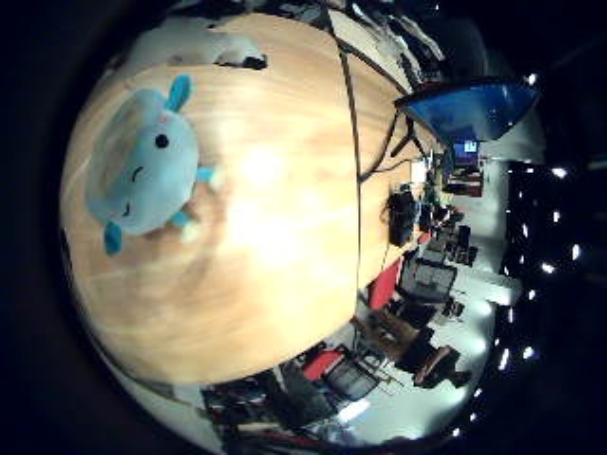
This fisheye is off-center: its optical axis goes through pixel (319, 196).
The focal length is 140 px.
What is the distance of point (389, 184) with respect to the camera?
1.417 feet

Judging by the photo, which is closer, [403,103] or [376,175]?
[403,103]

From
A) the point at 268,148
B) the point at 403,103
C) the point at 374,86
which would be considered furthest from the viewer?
the point at 374,86

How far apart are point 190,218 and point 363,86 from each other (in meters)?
0.486

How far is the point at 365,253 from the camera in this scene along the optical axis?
0.398 metres

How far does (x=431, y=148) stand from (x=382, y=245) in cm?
84.2

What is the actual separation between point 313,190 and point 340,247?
123 mm

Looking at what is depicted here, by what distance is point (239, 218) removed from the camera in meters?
0.158

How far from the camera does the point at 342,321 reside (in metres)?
0.314

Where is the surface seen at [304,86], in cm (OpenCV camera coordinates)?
(-2.2, -19.4, 17.7)

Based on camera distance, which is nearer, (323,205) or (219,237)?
(219,237)

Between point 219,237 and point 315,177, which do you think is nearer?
point 219,237

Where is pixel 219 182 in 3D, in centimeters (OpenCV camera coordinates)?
(-9.6, -2.6, 11.8)

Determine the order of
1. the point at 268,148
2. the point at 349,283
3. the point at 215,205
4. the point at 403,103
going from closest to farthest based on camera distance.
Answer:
1. the point at 215,205
2. the point at 268,148
3. the point at 403,103
4. the point at 349,283

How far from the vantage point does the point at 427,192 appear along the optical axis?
69.7cm

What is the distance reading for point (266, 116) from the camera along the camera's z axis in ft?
0.513

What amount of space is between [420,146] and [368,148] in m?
0.471

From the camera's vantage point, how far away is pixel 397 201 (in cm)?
41.8

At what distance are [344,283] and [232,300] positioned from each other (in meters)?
0.224

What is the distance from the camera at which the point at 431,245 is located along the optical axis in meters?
3.913

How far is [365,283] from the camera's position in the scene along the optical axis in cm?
42.8

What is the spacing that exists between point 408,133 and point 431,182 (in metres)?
0.447

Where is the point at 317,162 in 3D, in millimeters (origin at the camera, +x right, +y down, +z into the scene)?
(-1, -73, 211)
